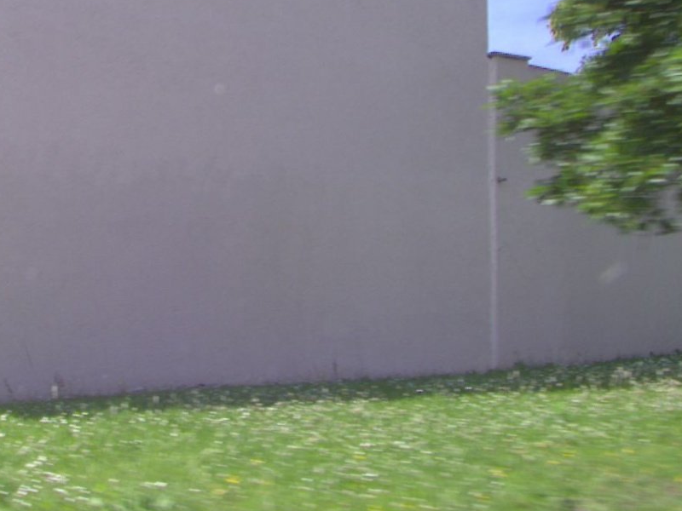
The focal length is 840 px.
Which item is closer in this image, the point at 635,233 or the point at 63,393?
the point at 635,233

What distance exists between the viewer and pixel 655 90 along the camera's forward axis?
17.2ft

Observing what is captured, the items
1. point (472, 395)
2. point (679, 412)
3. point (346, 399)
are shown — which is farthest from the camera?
point (472, 395)

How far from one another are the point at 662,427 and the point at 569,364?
21.0 ft

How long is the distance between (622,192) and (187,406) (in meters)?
4.17

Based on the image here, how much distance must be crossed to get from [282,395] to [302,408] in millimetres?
1344

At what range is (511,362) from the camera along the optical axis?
1266cm

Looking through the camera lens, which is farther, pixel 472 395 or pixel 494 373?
pixel 494 373

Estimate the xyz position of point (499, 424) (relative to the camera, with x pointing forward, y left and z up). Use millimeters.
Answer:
(7123, -1204, -1307)

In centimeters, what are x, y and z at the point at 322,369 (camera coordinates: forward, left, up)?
(1061, 27, -137)

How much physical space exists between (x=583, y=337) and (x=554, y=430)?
709cm

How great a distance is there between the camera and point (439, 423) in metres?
7.12

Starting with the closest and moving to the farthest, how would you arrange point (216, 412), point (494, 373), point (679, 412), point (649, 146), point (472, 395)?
point (649, 146) < point (216, 412) < point (679, 412) < point (472, 395) < point (494, 373)

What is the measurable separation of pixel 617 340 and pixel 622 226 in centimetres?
931

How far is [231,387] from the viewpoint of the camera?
31.9 feet

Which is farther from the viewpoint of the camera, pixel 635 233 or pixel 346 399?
pixel 346 399

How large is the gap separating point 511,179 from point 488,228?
2.75 feet

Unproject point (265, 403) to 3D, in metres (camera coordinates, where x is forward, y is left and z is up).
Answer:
(8.11, 0.75, -1.38)

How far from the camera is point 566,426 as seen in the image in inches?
273

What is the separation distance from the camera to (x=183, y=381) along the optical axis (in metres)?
9.45

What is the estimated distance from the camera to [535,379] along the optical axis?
1109 centimetres

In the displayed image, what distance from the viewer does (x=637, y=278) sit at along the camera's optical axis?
48.9ft

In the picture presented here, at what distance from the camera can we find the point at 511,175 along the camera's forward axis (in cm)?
1274
